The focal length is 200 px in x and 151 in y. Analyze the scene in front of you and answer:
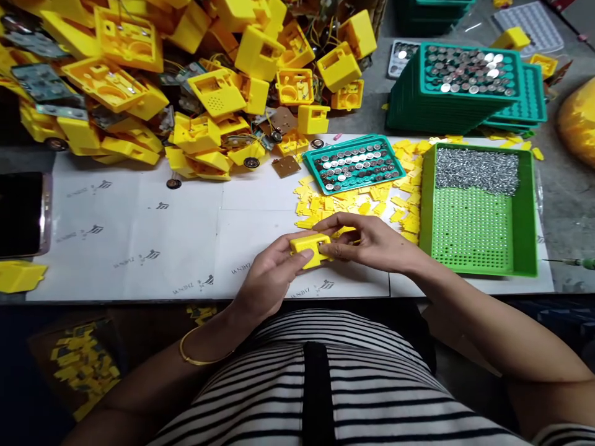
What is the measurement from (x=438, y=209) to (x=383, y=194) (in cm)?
8.7

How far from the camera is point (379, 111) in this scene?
12.77 inches

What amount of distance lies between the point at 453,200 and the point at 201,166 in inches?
15.08

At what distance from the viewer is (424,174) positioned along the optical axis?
295 mm

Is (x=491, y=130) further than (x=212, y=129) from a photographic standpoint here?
Yes

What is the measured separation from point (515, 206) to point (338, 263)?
29.2 centimetres

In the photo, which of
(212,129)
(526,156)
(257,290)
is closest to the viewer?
(257,290)

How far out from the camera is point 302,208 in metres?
0.302

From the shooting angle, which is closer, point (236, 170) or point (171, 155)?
point (171, 155)

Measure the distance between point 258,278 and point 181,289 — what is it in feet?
0.558

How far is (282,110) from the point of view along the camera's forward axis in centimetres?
27.0

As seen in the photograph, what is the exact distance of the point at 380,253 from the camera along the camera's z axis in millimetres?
185

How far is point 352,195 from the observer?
295 millimetres

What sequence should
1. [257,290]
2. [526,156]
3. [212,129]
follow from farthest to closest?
[526,156] → [212,129] → [257,290]

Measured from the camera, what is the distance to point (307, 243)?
227mm

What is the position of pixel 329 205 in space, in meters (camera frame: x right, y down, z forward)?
(0.049, -0.034, 0.295)

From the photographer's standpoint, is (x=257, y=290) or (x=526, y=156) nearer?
(x=257, y=290)

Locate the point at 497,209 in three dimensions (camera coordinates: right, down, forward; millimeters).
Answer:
(306, -28, 283)

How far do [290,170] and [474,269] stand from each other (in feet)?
1.098

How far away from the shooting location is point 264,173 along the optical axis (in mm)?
318

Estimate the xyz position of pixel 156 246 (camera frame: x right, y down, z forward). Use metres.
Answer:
(-0.207, 0.046, 0.312)

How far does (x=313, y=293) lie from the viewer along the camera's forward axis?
0.286 meters

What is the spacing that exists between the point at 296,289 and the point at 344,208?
0.564 ft
